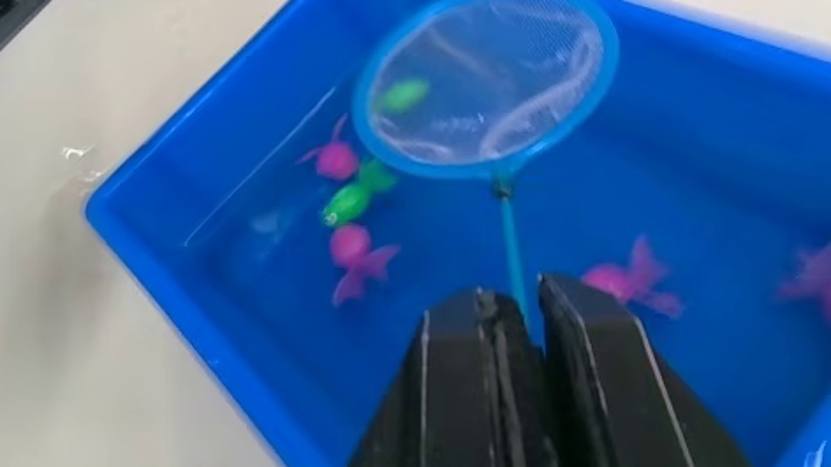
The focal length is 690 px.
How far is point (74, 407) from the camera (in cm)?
33.5
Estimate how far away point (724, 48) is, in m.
0.206
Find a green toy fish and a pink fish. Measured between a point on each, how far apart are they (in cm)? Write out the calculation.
Green toy fish: at (375, 178), depth ≈ 31.8 cm
Pink fish: at (352, 252), depth ≈ 29.8 cm
Gap across the image ≈ 3.5 cm
Depth gap = 31.8 - 29.8 = 2.0 cm
Distance = √(gap across the image² + depth gap²) = √(3.5² + 2.0²) = 4.0 cm
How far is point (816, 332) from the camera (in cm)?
20.9
